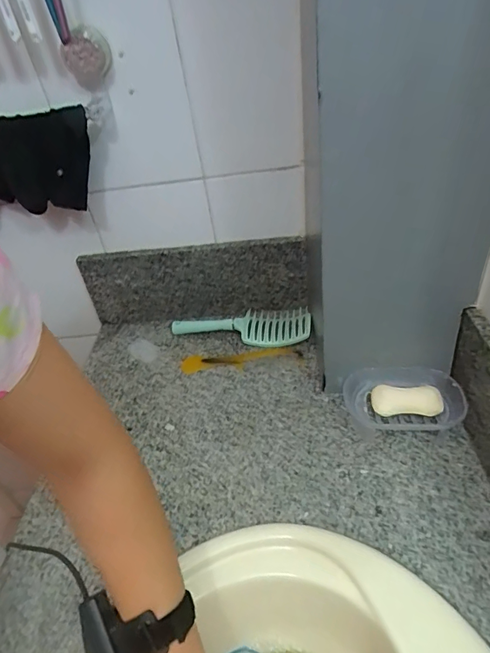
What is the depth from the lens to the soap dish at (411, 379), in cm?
59.3
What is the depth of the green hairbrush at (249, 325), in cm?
77.8
